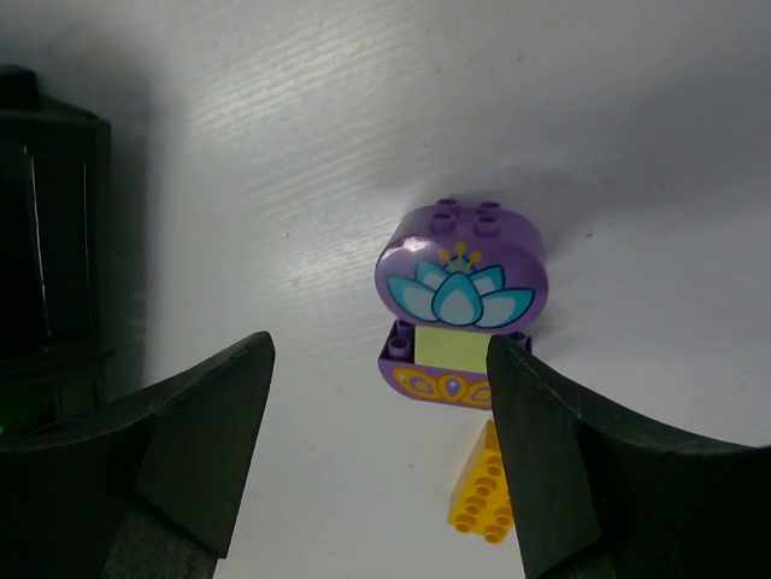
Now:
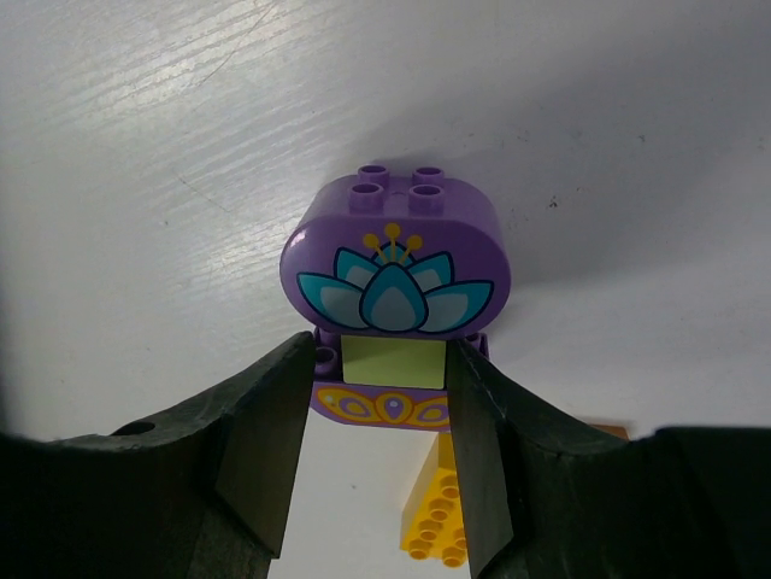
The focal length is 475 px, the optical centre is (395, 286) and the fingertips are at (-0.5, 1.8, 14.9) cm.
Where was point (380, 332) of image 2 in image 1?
[446, 325]
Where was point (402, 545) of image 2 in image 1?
[450, 518]
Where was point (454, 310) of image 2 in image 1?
[504, 310]
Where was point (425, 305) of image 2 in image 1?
[481, 305]
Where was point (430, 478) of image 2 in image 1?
[478, 456]
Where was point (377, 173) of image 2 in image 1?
[451, 204]
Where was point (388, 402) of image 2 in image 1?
[448, 382]
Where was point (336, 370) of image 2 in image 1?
[409, 354]
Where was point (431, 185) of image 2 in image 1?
[491, 215]
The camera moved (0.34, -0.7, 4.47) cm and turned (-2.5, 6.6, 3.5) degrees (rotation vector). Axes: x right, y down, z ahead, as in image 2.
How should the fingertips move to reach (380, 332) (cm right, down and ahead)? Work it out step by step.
Same point in image 1: (446, 325)
Lens distortion: small
Corrected for the turn = (446, 325) rotated by (2.5, -6.6, -3.5) degrees = (393, 303)
Disparity in y = 303 - 332 = -29 px
Pixels from centre = 303 - 286 = 17 px
Depth = (focal length * move down - pixels from centre * move ahead) / disparity = (475 * (-0.7) - 17 * 4.47) / (-29) = (-332.5 - 75.99) / (-29) = -408.49 / (-29) = 14.1 cm
Right of the camera = (x - centre x) * depth / focal length = (380 - 395) * 14.1 / 475 = -0.4 cm
Down from the camera = (y - centre y) * depth / focal length = (332 - 286) * 14.1 / 475 = 1.4 cm
Offset = (right, down, depth) - fingertips = (-0.4, 1.4, 14.1) - (-0.5, 1.8, 14.9) = (0.1, -0.4, -0.8) cm
Between the fingers? yes
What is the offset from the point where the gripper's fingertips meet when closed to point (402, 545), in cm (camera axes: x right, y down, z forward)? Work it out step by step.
Same point in image 1: (450, 518)
Lens distortion: small
Corrected for the turn = (450, 518) rotated by (2.5, -6.6, -3.5) degrees = (408, 489)
Disparity in y = 489 - 545 = -56 px
Pixels from centre = 489 - 286 = 203 px
Depth = (focal length * move down - pixels from centre * move ahead) / disparity = (475 * (-0.7) - 203 * 4.47) / (-56) = (-332.5 - 907.41) / (-56) = -1239.91 / (-56) = 22.1 cm
Right of the camera ~ 0.4 cm
Down from the camera ~ 12.2 cm
Offset = (right, down, depth) - fingertips = (0.4, 12.2, 22.1) - (-0.5, 1.8, 14.9) = (0.9, 10.4, 7.2) cm
Between the fingers? no
